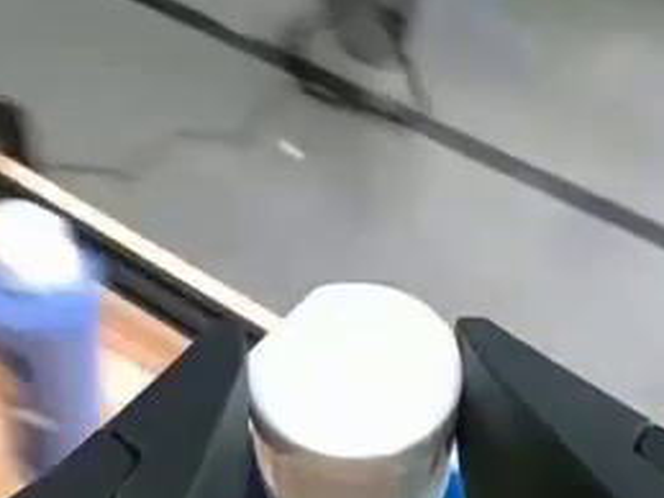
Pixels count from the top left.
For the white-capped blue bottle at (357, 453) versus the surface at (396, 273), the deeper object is the surface at (396, 273).
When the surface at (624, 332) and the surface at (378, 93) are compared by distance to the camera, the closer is the surface at (624, 332).
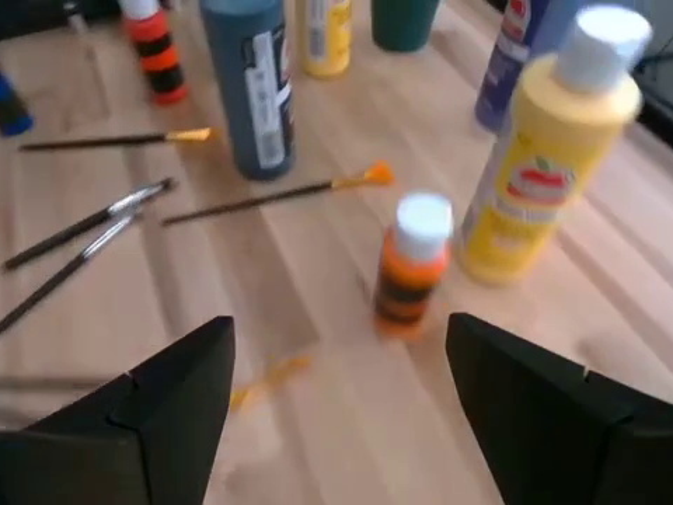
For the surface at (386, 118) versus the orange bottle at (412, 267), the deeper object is the surface at (386, 118).
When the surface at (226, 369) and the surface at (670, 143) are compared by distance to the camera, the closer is the surface at (226, 369).
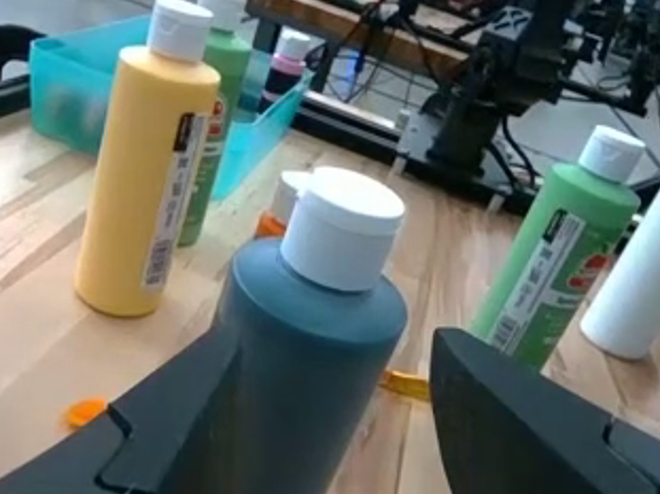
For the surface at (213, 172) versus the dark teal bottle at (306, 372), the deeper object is the surface at (213, 172).
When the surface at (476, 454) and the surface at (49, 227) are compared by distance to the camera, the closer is the surface at (476, 454).
